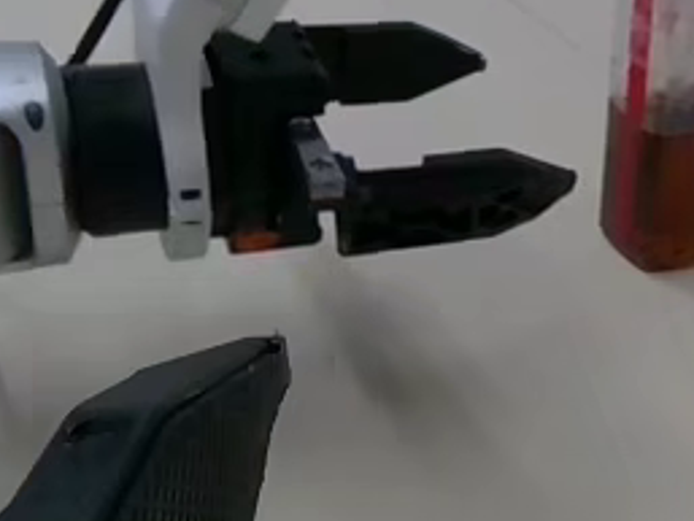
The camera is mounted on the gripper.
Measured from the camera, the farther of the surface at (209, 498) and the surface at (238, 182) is the surface at (238, 182).
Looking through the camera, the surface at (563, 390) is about 34.5 centimetres away.
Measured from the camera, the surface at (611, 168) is 39.1 centimetres away.
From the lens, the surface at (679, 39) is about 34.0 centimetres away.
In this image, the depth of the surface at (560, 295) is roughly 38.7 centimetres.
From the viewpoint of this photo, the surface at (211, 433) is 8.5 centimetres away.
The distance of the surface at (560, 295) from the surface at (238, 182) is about 14.3 centimetres.
